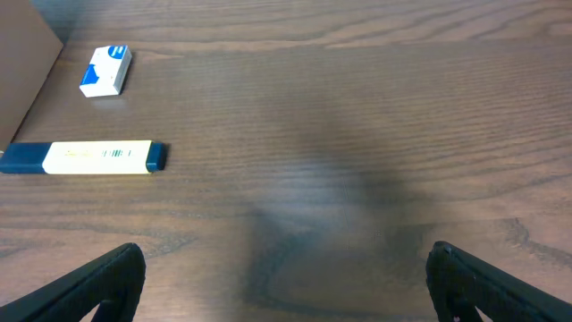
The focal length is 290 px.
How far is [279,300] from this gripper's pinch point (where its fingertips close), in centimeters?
9.0

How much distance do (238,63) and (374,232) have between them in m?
0.19

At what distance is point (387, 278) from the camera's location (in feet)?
0.57

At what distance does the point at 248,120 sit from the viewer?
0.786ft

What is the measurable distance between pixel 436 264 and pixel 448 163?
0.480 ft

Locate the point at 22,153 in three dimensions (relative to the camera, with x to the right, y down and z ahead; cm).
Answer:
(-19.4, -0.5, 21.4)

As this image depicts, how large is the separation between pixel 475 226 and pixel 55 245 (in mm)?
278

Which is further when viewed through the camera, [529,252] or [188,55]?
[188,55]

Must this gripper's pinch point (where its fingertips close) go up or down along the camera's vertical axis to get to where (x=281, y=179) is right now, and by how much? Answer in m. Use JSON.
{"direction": "up", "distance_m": 0.020}

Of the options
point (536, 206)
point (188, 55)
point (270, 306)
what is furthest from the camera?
point (188, 55)

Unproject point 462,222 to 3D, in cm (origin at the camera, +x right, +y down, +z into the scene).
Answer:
(11.9, 4.2, 19.1)

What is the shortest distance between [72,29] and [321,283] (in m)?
0.36

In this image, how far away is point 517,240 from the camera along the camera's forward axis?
0.601 ft

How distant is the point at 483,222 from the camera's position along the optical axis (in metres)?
0.19

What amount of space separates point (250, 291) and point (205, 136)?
0.401 ft

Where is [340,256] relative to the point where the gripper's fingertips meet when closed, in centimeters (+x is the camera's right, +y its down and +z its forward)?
(3.6, 2.6, 8.7)

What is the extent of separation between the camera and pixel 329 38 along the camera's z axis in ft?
0.95

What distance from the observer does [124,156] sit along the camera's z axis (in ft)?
0.69

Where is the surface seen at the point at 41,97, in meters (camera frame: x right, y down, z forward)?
(-0.220, -0.057, 0.262)

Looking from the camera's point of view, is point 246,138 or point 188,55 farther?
point 188,55

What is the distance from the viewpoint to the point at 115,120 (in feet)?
0.80

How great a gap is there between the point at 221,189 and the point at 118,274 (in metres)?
0.13

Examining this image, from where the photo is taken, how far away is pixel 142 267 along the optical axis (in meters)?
0.10

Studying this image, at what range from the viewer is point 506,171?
208 mm

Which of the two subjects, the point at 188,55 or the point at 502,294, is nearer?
the point at 502,294

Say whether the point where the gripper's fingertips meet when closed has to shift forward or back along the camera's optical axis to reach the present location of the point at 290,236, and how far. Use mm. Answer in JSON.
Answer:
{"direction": "forward", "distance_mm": 95}

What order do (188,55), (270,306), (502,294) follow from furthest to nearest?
1. (188,55)
2. (270,306)
3. (502,294)
